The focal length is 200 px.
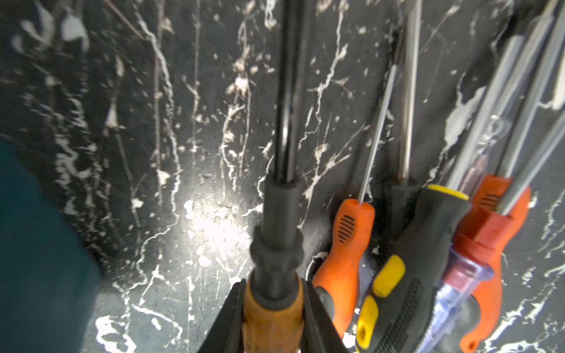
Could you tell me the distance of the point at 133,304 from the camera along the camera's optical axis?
133 millimetres

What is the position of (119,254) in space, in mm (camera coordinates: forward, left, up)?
(119, 93, -42)

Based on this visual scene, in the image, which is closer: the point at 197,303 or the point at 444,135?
the point at 444,135

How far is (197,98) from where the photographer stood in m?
0.090

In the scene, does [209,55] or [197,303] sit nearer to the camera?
[209,55]

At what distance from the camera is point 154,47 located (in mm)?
83

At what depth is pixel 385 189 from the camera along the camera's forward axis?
0.105 metres

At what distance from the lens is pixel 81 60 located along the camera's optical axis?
0.275 ft

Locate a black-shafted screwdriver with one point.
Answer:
[277,220]

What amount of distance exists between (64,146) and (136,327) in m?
0.122

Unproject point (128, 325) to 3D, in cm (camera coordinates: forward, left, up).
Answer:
(14.0, 10.4, -9.7)

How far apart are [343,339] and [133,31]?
13.2 centimetres

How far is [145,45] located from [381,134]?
0.370 feet

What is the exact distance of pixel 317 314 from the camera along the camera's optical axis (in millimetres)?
74

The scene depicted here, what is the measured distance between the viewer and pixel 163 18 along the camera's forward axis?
0.261 feet

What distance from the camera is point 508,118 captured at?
0.092m

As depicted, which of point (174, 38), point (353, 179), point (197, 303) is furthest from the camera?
point (197, 303)

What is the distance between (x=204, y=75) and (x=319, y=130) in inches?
2.26
